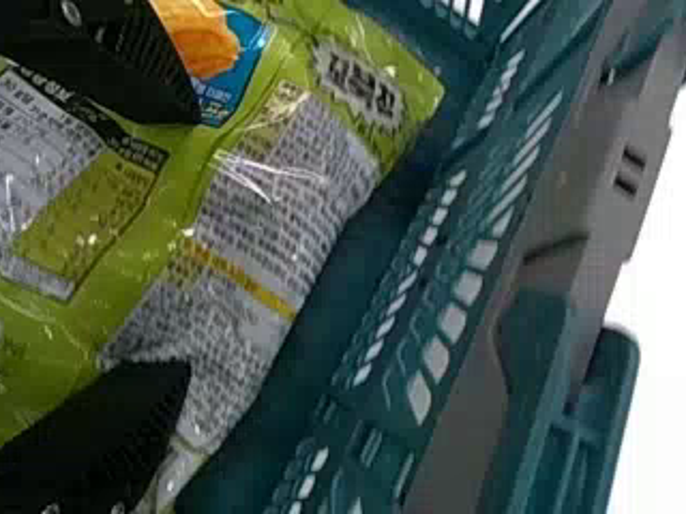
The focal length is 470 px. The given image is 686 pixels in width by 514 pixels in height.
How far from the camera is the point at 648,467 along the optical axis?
0.231 m

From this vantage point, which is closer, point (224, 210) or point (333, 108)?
point (224, 210)

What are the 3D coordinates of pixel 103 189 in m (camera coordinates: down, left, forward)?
(-0.020, 0.072, 0.145)

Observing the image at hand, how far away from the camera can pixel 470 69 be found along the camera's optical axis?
0.239 m

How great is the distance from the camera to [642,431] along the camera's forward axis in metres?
0.234

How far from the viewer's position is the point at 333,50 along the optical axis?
19.4 centimetres

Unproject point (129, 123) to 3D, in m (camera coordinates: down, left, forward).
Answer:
(-0.043, 0.067, 0.152)

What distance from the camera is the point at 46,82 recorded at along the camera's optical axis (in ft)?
0.486

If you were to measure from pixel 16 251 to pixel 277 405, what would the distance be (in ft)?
0.344

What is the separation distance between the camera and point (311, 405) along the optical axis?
0.629 feet

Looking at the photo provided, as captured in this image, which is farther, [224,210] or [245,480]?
[245,480]

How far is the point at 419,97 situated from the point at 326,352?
124 millimetres

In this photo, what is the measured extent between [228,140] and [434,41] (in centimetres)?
14.2

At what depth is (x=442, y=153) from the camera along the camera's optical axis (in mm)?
224

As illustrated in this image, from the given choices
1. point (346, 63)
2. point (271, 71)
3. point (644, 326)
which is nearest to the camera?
point (271, 71)

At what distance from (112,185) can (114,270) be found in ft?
0.089

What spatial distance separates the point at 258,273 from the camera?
0.156 meters

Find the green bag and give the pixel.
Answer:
(273, 183)
